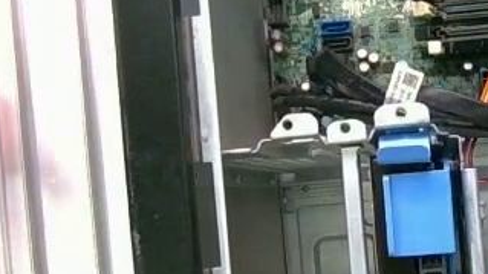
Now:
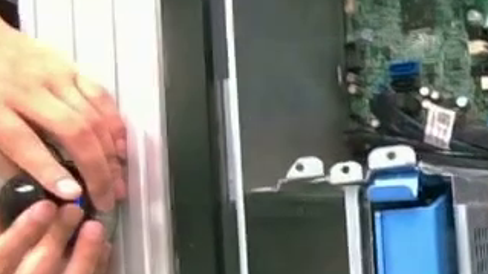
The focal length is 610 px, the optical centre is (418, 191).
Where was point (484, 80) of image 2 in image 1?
[431, 44]
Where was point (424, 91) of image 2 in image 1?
[362, 53]
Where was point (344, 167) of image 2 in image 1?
[344, 125]
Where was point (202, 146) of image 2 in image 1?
[170, 95]
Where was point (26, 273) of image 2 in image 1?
out of view
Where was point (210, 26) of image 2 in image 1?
out of view
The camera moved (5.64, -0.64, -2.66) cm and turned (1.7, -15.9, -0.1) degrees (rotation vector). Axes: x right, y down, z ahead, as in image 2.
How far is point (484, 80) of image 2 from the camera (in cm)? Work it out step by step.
Same point in image 1: (431, 44)
Lens distortion: small
With the camera's turn undone = (431, 44) rotated by (-1.7, 15.9, 0.1) degrees = (605, 57)
Parallax in x = 605 - 484 = 121 px
Pixels from centre = 605 - 418 = 187 px
Depth = (focal length × move right - pixels from centre × move ahead) / parallax = (610 × 5.64 - 187 × (-2.66)) / 121 = (3440.4 - (-497.42)) / 121 = 3937.82 / 121 = 32.5 cm
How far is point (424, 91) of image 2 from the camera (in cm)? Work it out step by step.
Same point in image 1: (362, 53)
Lens distortion: small
With the camera's turn undone = (362, 53) rotated by (-1.7, 15.9, 0.1) degrees = (533, 70)
Parallax in x = 533 - 424 = 109 px
Pixels from centre = 533 - 418 = 115 px
Depth = (focal length × move right - pixels from centre × move ahead) / parallax = (610 × 5.64 - 115 × (-2.66)) / 109 = (3440.4 - (-305.9)) / 109 = 3746.3 / 109 = 34.4 cm
